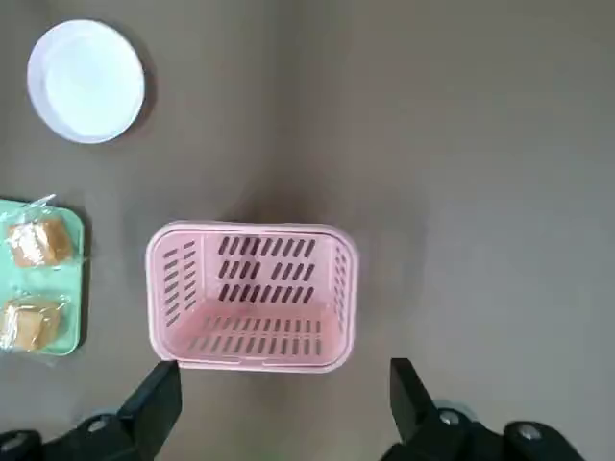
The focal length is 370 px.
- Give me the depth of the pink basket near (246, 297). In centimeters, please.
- approximately 64.1 centimeters
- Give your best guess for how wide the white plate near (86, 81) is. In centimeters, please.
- approximately 18.3 centimeters
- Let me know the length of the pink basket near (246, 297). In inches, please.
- approximately 10.8 inches
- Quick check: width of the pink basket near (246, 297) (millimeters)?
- approximately 192 millimeters
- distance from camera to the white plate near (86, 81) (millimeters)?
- approximately 591 millimeters
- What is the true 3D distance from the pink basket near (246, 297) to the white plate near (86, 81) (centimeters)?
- approximately 43.5 centimeters
